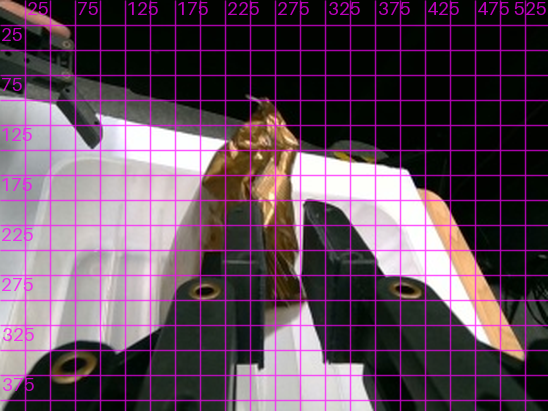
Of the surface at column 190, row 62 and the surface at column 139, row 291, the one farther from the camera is the surface at column 190, row 62.
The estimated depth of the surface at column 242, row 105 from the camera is 122.0cm.
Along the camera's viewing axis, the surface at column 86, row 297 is 24.5cm out.
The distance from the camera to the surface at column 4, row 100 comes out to 31.1cm.
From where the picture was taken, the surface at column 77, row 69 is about 104.5cm away.
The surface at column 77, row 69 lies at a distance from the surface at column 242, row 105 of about 50.4cm.
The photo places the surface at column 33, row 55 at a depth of 23.1cm.
